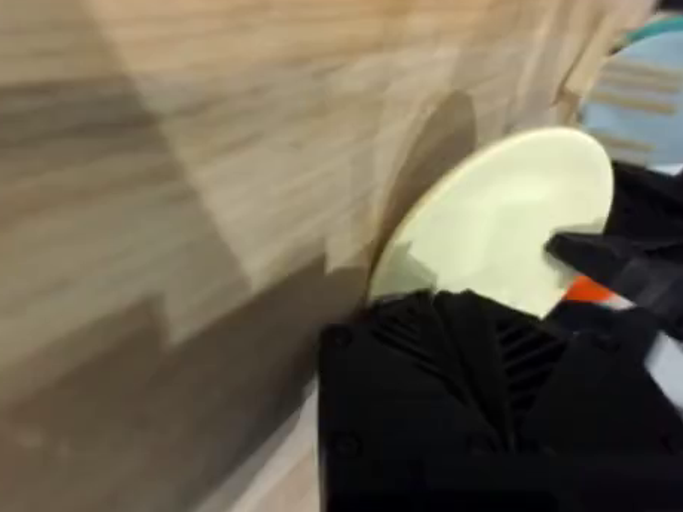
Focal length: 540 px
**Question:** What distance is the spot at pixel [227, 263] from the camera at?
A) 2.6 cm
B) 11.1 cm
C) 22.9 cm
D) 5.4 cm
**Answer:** B) 11.1 cm

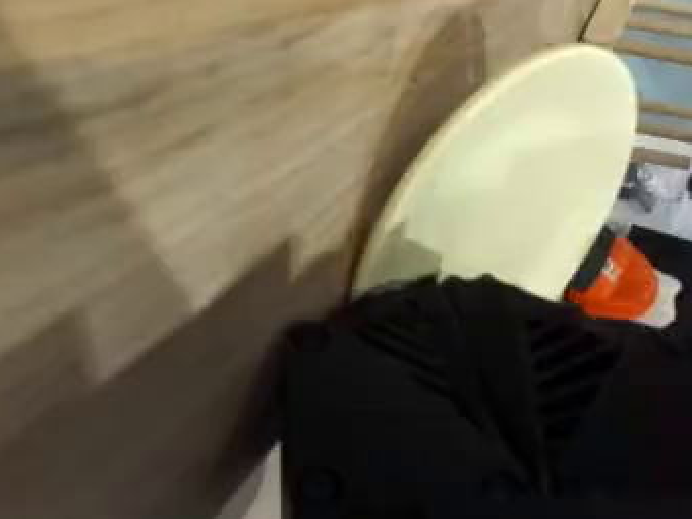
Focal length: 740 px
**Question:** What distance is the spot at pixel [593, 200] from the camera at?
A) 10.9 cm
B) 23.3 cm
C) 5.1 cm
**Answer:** B) 23.3 cm

